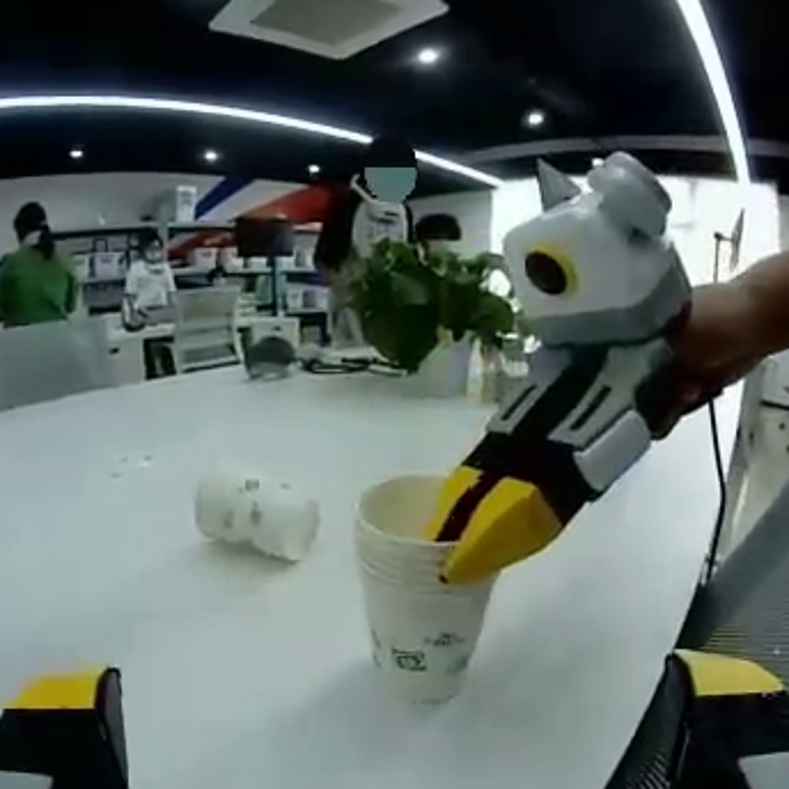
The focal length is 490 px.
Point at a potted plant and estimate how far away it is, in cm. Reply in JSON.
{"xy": [427, 306], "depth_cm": 84.2}
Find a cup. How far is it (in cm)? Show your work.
Position in the image: (427, 625)
Edges: (363, 597), (495, 578)
Span in pixels = sqrt((495 - 363)**2 + (597 - 578)**2) = 133 px
True span ~ 6.2 cm
Distance = focal length * true span / span in pixels = 490 * 6.2 / 133 = 22.8 cm
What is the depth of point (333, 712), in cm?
22.8
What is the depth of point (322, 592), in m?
0.334
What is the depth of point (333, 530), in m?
0.426
